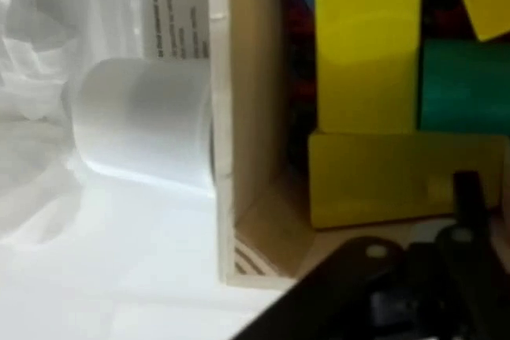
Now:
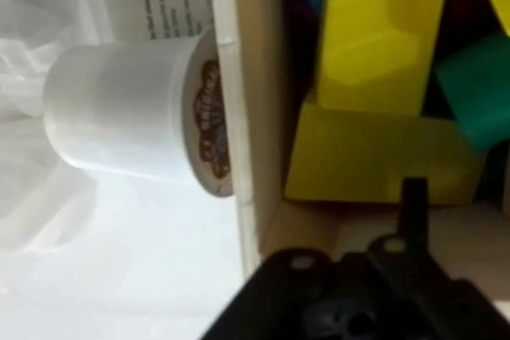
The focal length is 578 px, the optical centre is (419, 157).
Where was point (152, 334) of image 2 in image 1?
out of view
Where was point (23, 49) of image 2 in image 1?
[30, 51]
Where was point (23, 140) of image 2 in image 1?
[18, 141]
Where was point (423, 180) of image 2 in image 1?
moved
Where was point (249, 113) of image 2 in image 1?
[229, 109]
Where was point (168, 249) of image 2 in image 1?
[144, 264]
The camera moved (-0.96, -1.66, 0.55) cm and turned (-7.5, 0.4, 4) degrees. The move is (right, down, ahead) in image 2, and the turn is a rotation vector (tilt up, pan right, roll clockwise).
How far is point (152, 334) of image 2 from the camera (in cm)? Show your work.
Match in image 1: out of view, so can't triangulate
Depth ≈ 24.5 cm
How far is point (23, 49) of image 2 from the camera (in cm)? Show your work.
Match in image 1: (30, 51)
Lens distortion: small
With the camera's turn undone = (30, 51) rotated by (7.5, -0.4, -4) degrees = (3, -1)
Disparity in y = -1 - 49 = -50 px
Pixels from centre = -1 - 157 = -158 px
Depth = (focal length × move down - pixels from centre × move ahead) / disparity = (578 × (-1.66) - (-158) × 0.55) / (-50) = (-959.48 - (-86.9)) / (-50) = -872.58 / (-50) = 17.5 cm
